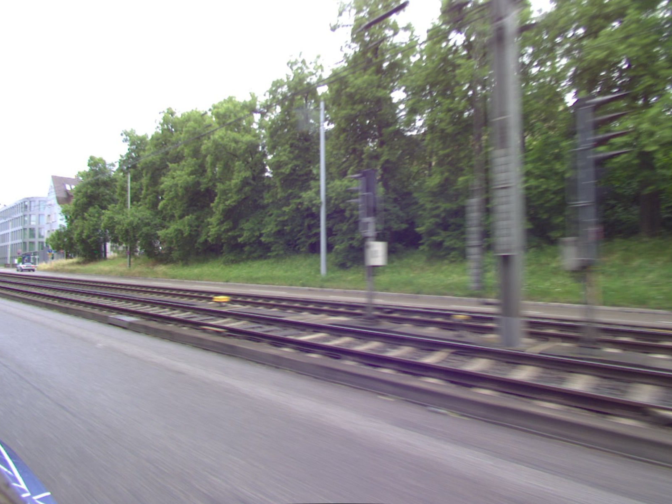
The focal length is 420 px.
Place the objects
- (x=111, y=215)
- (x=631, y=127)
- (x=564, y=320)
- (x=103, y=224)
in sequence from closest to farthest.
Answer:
(x=631, y=127) → (x=564, y=320) → (x=111, y=215) → (x=103, y=224)

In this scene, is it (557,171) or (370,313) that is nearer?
(370,313)

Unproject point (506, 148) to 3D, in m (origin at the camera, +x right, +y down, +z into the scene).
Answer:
(2.90, -1.72, 7.10)

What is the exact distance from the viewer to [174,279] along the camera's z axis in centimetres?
3569

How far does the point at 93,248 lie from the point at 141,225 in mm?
20084

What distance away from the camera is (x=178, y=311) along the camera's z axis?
12.6 metres

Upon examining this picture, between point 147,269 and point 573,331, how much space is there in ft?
131

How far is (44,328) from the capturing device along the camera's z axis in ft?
30.2

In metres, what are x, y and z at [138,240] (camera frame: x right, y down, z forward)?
(-22.88, -1.26, 48.81)

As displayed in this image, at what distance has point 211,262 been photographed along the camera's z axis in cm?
3815

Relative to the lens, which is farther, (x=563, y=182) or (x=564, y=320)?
(x=563, y=182)

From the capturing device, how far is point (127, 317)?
35.6 feet

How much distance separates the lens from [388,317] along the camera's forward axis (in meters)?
9.91

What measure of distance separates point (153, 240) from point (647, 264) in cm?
3934

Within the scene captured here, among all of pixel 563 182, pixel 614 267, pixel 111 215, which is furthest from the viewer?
pixel 111 215

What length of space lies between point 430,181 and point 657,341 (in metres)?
19.5

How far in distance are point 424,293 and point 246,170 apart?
19.9 m

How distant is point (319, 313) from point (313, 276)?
49.7ft

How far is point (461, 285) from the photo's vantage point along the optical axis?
18.9m

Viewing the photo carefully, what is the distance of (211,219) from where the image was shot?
126 feet

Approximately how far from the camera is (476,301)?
17.7 metres

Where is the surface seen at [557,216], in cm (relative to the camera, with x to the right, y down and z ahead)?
(1121, -176, 2109)

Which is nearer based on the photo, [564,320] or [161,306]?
[564,320]
